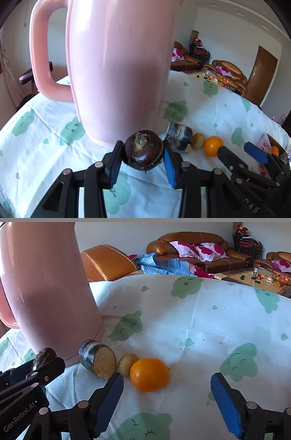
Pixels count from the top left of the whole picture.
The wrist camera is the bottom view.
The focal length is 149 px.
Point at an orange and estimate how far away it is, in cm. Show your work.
Position in the image: (149, 374)
Edge pixels: (129, 374), (169, 374)
Apparent size = 169 - 129 = 40 px
True size ~ 4.0 cm
Depth = focal length * true size / apparent size = 149 * 4.0 / 40 = 14.9 cm
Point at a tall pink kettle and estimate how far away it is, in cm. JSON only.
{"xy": [43, 289], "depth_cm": 12.0}
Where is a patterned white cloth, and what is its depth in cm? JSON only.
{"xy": [189, 318], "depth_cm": 21.2}
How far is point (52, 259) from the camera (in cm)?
11.2
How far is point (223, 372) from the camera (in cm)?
16.9
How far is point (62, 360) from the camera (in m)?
0.134
